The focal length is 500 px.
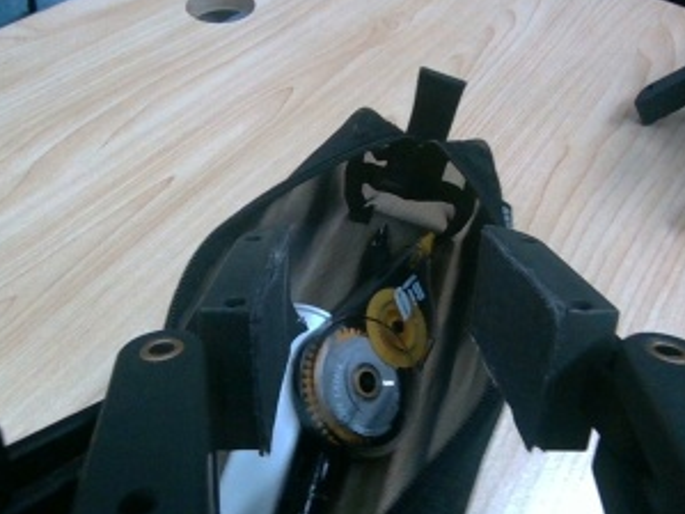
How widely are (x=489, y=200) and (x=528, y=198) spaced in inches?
4.28

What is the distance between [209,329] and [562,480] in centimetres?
16.5

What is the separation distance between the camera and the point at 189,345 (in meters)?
0.07

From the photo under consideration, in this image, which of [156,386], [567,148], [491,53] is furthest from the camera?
[491,53]

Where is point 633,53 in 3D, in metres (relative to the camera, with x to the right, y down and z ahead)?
(0.208, -0.145, 0.352)

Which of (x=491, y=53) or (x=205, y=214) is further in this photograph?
(x=491, y=53)

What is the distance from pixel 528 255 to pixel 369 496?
0.12 metres

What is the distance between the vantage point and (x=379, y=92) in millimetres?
309

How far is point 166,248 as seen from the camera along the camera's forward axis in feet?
0.76

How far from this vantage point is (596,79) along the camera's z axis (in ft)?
1.09

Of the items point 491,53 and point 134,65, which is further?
point 491,53

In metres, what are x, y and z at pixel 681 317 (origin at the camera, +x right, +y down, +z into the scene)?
(0.155, 0.028, 0.227)

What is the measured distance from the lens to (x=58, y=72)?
30.3cm

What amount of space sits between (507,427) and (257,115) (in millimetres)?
211

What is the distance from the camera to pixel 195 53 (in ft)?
1.06

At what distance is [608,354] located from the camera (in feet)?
0.25

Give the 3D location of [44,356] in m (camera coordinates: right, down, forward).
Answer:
(-0.121, 0.040, 0.199)

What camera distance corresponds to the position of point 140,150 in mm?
268

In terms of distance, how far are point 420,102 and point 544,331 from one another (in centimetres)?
13.6

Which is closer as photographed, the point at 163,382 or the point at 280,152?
the point at 163,382

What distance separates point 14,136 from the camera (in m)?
0.27

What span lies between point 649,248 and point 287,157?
193 millimetres

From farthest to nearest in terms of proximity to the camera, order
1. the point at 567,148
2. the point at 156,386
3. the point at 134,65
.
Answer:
the point at 134,65 > the point at 567,148 > the point at 156,386
